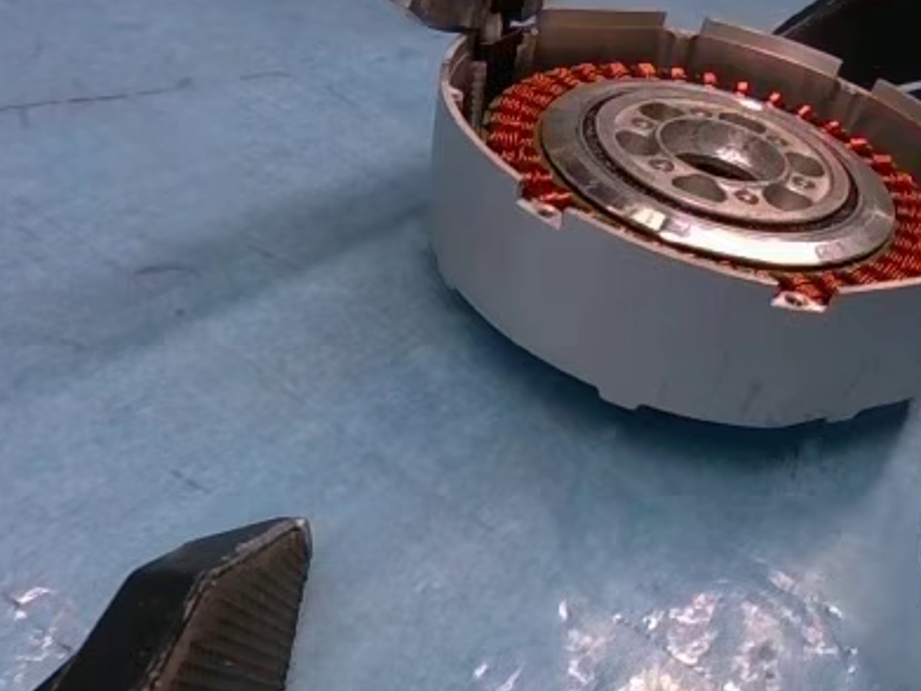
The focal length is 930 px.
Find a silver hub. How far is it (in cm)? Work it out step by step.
Position in the image: (720, 175)
Edge pixels: (540, 127), (895, 220)
Size in pixels = √((895 − 540)² + (220 − 127)²) = 367 px
Physical size ≈ 5.8 cm
Distance = focal length × physical size / size in pixels = 930 × 5.8 / 367 = 14.7 cm
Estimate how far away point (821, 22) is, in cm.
21.5
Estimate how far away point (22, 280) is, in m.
0.14
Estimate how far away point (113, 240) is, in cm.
14.8
